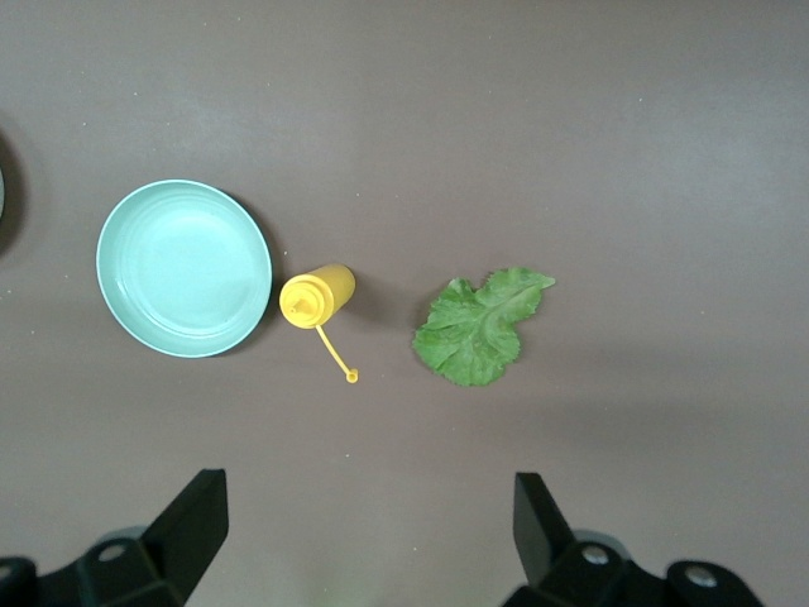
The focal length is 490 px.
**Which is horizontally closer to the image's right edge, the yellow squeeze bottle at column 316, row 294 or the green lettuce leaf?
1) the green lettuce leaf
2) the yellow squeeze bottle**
1)

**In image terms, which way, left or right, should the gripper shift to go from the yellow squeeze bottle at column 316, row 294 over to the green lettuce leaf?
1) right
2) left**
1)

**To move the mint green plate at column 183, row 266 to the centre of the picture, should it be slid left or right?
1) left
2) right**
2)

